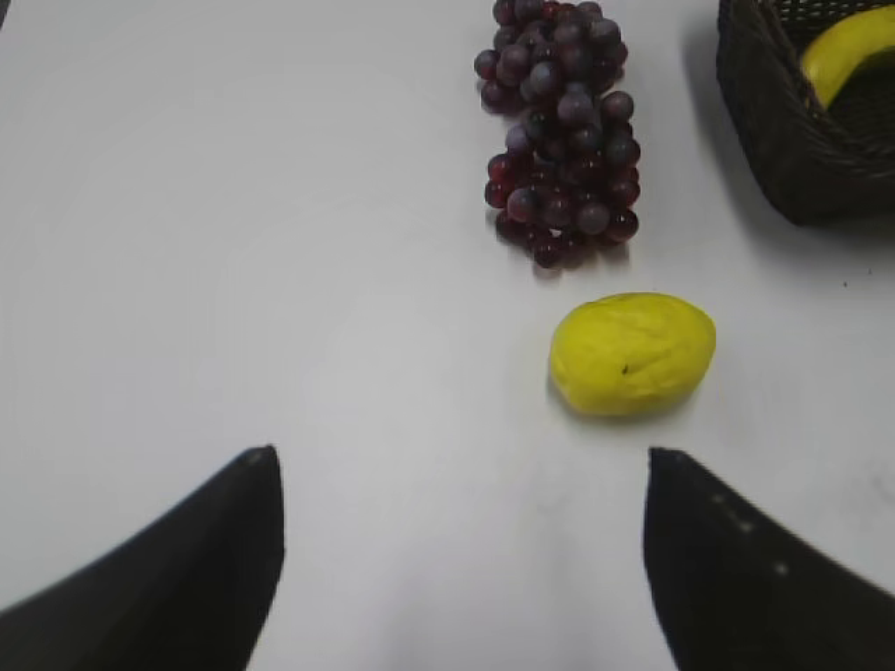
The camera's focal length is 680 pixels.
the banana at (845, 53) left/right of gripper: right
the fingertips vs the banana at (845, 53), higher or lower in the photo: lower
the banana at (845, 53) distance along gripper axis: 0.336 meters
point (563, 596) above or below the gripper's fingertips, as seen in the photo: below
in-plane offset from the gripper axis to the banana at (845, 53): right 0.228 meters and up 0.074 meters
